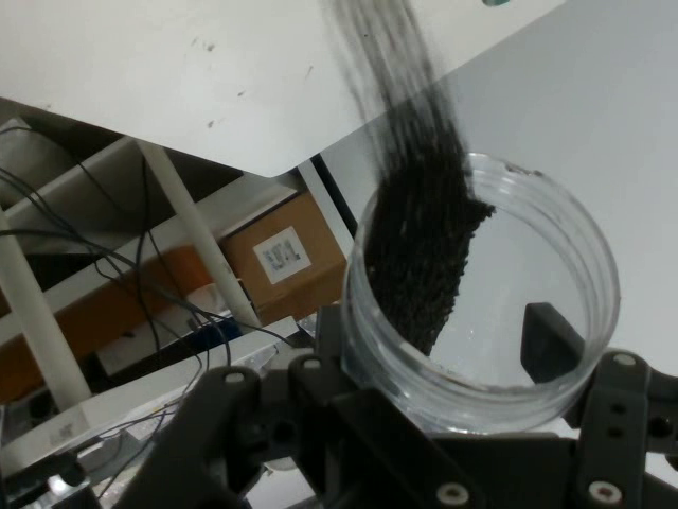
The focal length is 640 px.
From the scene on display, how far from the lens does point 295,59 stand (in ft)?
1.791

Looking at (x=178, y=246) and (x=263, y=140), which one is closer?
(x=263, y=140)

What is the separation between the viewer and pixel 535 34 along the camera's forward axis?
39.92 inches

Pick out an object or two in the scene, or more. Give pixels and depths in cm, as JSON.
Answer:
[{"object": "cardboard box", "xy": [278, 259], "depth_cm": 137.1}]

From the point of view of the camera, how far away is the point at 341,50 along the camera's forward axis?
57.9 cm

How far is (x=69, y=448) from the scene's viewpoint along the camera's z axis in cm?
74.9

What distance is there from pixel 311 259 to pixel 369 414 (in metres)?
1.240

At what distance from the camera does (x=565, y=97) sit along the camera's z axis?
1.011m

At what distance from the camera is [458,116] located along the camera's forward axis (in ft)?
3.483

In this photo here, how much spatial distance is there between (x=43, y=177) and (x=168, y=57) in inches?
48.25

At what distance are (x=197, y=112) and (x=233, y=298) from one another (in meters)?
0.649

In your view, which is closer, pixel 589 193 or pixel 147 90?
pixel 147 90

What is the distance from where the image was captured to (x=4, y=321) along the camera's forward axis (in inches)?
53.38

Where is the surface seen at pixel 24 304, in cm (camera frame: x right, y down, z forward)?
(-38.6, 6.3, 79.3)

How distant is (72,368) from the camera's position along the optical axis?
783 mm

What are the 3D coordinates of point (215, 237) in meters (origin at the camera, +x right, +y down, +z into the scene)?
(-0.262, -0.035, 1.349)

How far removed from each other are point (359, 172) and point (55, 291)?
661mm
